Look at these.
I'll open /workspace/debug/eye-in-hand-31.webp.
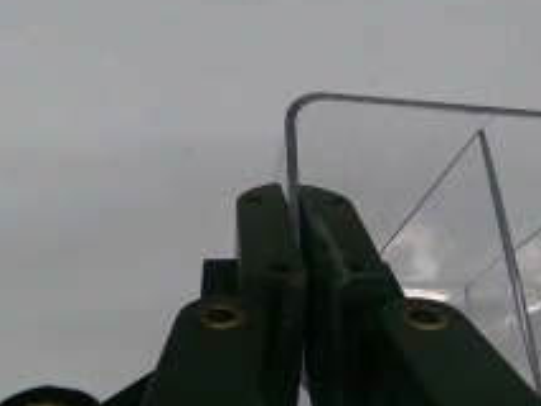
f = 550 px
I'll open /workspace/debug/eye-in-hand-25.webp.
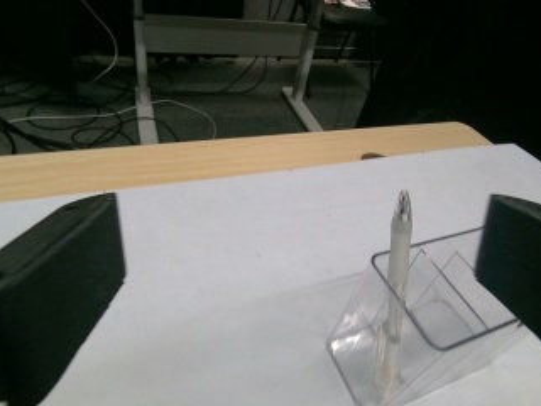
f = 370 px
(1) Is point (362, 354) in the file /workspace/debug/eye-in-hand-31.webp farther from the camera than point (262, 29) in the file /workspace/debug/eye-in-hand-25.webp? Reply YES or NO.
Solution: NO.
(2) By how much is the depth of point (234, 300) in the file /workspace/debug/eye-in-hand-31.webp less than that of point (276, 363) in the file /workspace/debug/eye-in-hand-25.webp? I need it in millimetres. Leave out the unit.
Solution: 183
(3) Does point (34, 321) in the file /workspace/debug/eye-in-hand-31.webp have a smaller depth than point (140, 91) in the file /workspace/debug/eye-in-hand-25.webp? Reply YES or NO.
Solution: YES.
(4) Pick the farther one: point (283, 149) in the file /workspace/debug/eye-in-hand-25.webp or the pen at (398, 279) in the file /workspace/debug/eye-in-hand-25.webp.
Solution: point (283, 149) in the file /workspace/debug/eye-in-hand-25.webp
